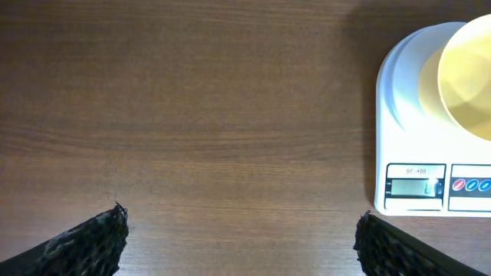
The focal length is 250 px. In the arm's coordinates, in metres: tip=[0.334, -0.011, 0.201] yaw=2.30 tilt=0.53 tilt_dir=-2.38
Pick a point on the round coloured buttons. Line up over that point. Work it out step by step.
Round coloured buttons: pixel (469, 184)
Where the gripper would land: (248, 178)
Gap right in the image ≈ 0.255 m
Gap up in the image ≈ -0.003 m
Image right, in the arm's axes = (cos(yaw), sin(yaw)) = (cos(2.30), sin(2.30)) = (-0.666, 0.746)
Image up, in the arm's axes = (-sin(yaw), cos(yaw)) = (-0.746, -0.666)
Move = gap right × image right + gap up × image up = 0.255 × (-0.666, 0.746) + (-0.003) × (-0.746, -0.666) = (-0.168, 0.192) m
Target = tip + move = (0.334, -0.011) + (-0.168, 0.192) = (0.166, 0.181) m
Length of the move = √((-0.168)² + 0.192²) = 0.255 m
Lined up to begin with (within 0.02 m)? 0.255 ≥ 0.02, so no
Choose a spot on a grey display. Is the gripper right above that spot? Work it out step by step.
Grey display: pixel (414, 186)
Where the gripper would land: (248, 178)
Gap right in the image ≈ 0.192 m
Gap up in the image ≈ -0.007 m
Image right, in the arm's axes = (cos(yaw), sin(yaw)) = (cos(2.30), sin(2.30)) = (-0.666, 0.746)
Image up, in the arm's axes = (-sin(yaw), cos(yaw)) = (-0.746, -0.666)
Move = gap right × image right + gap up × image up = 0.192 × (-0.666, 0.746) + (-0.007) × (-0.746, -0.666) = (-0.123, 0.148) m
Target = tip + move = (0.334, -0.011) + (-0.123, 0.148) = (0.211, 0.137) m
Length of the move = √((-0.123)² + 0.148²) = 0.192 m
Lined up (within 0.02 m)? 0.192 ≥ 0.02, so no
